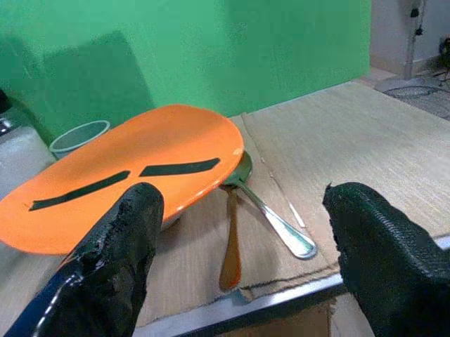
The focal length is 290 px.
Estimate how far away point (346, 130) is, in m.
0.38
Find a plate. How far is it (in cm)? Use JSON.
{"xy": [183, 149], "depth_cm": 28.9}
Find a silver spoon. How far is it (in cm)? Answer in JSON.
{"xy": [304, 248], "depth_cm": 23.9}
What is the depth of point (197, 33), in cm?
43.0
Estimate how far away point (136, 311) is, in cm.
7.5
